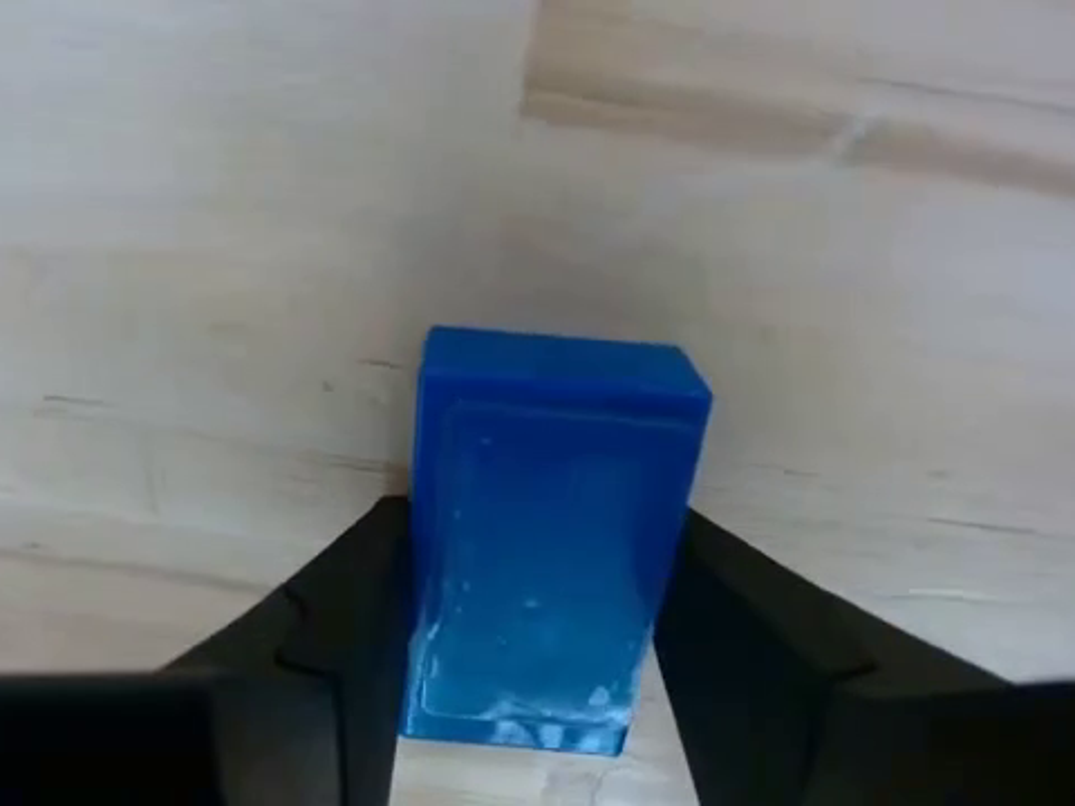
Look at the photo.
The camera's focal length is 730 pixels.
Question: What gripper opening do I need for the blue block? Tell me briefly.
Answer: Measured across, the blue block comes to 1.3 inches.

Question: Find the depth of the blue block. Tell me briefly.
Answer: The range from the camera to the blue block is 3.3 inches.

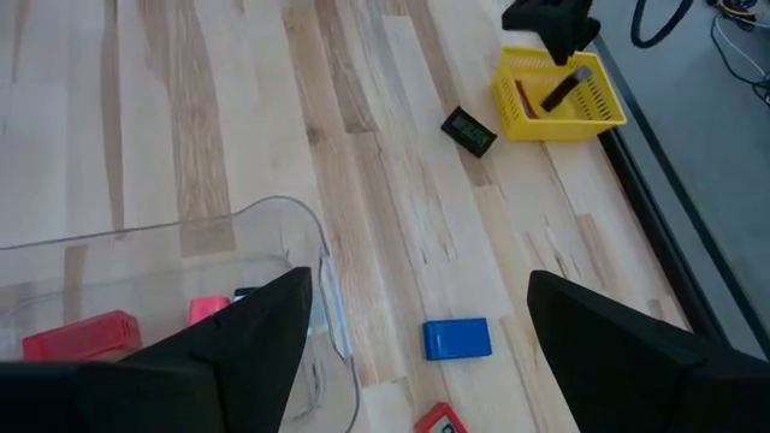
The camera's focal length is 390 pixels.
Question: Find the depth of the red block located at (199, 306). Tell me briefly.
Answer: The range from the camera to the red block located at (199, 306) is 12.1 inches.

